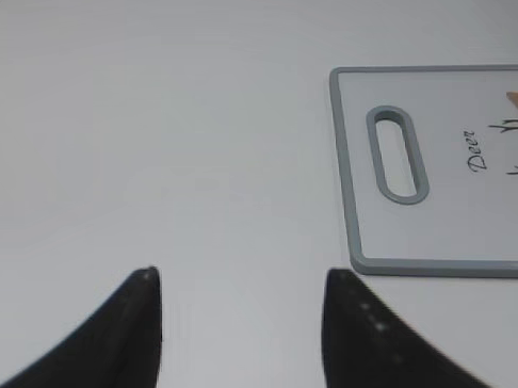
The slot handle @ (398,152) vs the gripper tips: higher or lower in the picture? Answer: The slot handle @ (398,152) is higher in the picture.
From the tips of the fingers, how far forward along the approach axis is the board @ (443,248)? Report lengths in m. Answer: The board @ (443,248): 0.243 m.
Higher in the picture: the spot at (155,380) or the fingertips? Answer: The fingertips are higher in the picture.
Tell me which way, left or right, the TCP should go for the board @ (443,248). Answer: Going by the photo, right.
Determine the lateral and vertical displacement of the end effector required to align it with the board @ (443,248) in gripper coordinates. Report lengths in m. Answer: Shift 0.153 m right and 0.120 m down.
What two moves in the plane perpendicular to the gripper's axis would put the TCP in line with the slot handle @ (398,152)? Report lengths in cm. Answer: Move 14.1 cm right and 7.6 cm down.
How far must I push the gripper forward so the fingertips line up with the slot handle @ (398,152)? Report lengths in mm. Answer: 333 mm or so.
